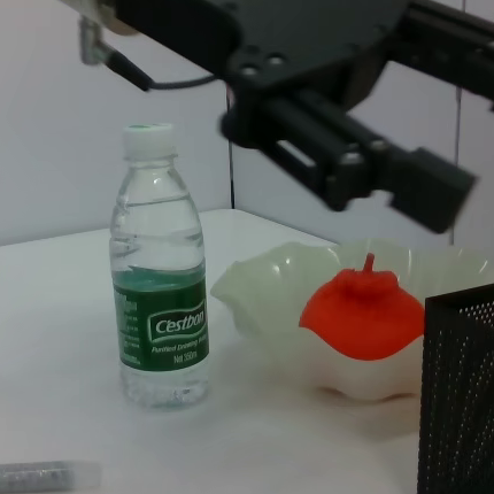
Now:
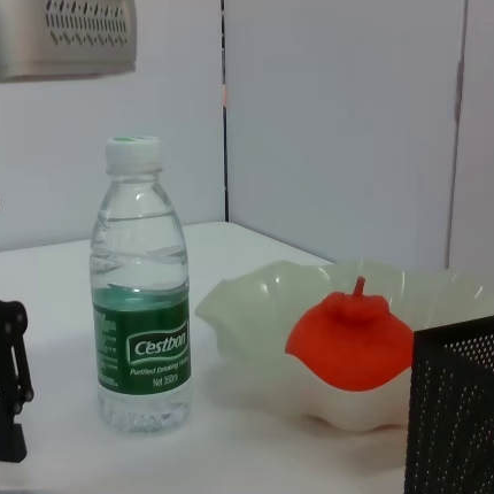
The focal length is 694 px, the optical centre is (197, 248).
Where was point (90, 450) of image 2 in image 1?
[115, 425]
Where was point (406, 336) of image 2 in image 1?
[415, 307]
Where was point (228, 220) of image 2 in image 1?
[234, 207]
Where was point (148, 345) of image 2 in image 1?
[169, 323]
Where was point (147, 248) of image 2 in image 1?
[165, 230]
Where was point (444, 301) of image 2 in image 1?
[450, 276]
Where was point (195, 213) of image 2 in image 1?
[204, 200]
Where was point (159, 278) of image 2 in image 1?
[177, 259]
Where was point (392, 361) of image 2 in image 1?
[402, 331]
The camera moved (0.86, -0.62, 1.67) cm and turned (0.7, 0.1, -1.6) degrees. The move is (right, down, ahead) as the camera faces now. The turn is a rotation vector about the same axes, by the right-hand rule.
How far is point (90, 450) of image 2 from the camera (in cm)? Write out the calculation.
Same point in image 1: (115, 425)
Lens distortion: small
With the camera's turn undone = (115, 425) rotated by (-0.7, -0.1, 1.6) degrees = (108, 432)
Parallax in x = 108 - 90 = 18 px
Pixels from centre = 108 - 197 = -89 px
Depth = (focal length * move right - pixels from centre * move ahead) / parallax = (694 * 0.86 - (-89) * 1.67) / 18 = (596.84 - (-148.63)) / 18 = 745.47 / 18 = 41.4 cm
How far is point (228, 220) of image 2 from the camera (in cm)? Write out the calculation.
Same point in image 1: (234, 207)
Lens distortion: small
With the camera's turn undone = (234, 207) rotated by (-0.7, -0.1, 1.6) degrees = (234, 217)
Parallax in x = 234 - 228 = 6 px, too small to triangulate
Depth by eye ~ 96.2 cm
